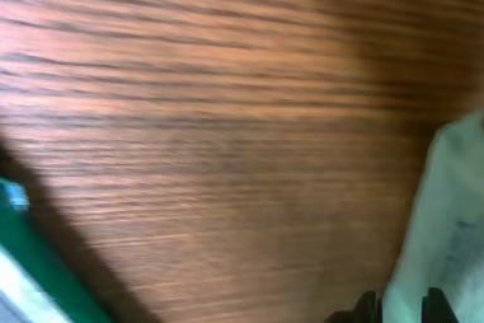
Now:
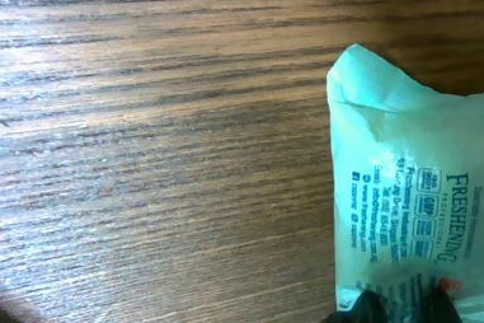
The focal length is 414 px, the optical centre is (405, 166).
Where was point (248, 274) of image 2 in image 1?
[300, 253]
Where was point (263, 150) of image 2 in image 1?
[343, 154]
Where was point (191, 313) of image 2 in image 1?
[245, 279]
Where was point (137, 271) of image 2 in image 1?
[214, 238]
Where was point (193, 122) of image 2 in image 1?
[296, 123]
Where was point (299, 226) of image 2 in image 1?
[351, 220]
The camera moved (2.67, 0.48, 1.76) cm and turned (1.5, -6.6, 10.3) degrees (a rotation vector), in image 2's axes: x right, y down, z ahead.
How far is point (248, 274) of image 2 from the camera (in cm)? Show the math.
In image 1: (300, 253)
Lens distortion: small
Without the rotation = (300, 253) rotated by (-1.5, 6.6, -10.3) degrees = (367, 275)
Parallax in x = 367 - 248 = 119 px
Pixels from centre = 367 - 405 = -38 px
Depth = (focal length * move right - pixels from centre * move ahead) / parallax = (414 * 2.67 - (-38) * 1.76) / 119 = (1105.38 - (-66.88)) / 119 = 1172.26 / 119 = 9.9 cm
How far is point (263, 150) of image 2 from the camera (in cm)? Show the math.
In image 1: (343, 154)
Lens distortion: small
Without the rotation = (343, 154) rotated by (-1.5, 6.6, -10.3) degrees = (391, 172)
Parallax in x = 391 - 263 = 128 px
Pixels from centre = 391 - 405 = -14 px
Depth = (focal length * move right - pixels from centre * move ahead) / parallax = (414 * 2.67 - (-14) * 1.76) / 128 = (1105.38 - (-24.64)) / 128 = 1130.02 / 128 = 8.8 cm
